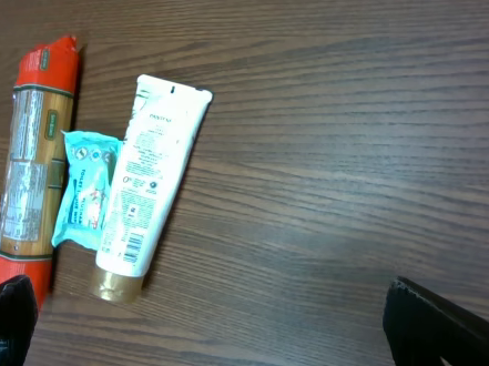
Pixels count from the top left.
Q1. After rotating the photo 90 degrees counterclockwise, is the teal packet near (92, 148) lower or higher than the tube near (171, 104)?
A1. lower

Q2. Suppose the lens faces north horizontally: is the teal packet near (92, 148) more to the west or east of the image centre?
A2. west

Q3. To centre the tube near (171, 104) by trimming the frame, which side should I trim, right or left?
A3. right

